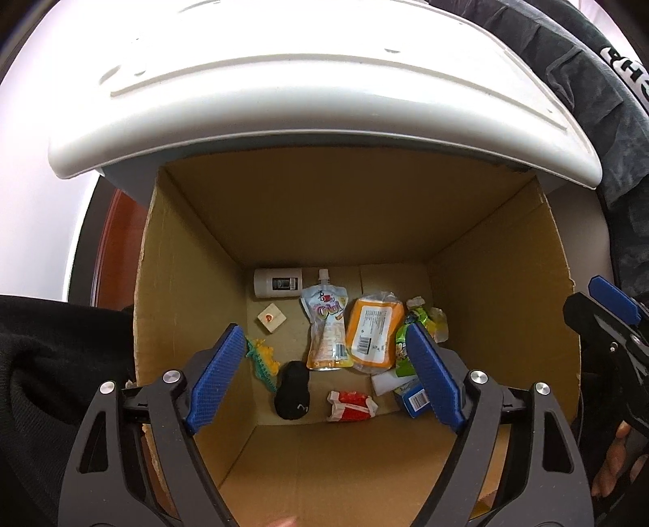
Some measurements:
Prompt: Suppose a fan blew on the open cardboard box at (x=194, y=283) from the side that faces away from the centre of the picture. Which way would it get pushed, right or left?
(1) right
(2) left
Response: (1) right

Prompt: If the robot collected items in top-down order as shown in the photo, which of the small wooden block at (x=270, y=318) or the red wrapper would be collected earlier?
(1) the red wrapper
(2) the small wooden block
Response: (2) the small wooden block

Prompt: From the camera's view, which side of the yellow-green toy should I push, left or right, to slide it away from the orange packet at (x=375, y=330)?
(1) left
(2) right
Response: (2) right

